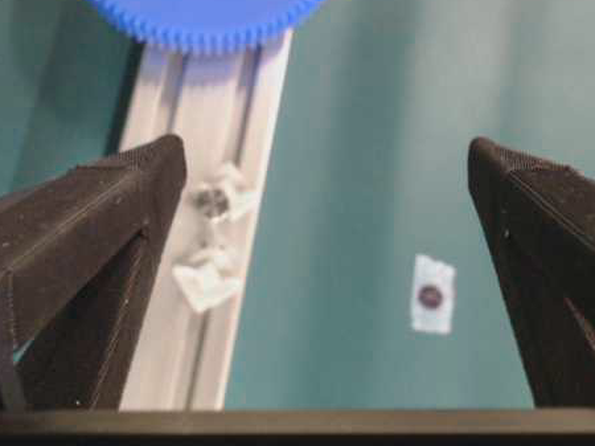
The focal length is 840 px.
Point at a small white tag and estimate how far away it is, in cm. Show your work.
Location: (433, 293)
Edges: (429, 333), (436, 261)
Apparent span = √((436 - 429)² + (333 - 261)²) = 72 px
Actual span ≈ 3.0 cm
Distance = focal length × actual span / apparent span = 840 × 3.0 / 72 = 35.0 cm
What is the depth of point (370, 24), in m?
0.40
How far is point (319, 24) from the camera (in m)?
0.39
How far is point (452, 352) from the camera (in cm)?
34.4
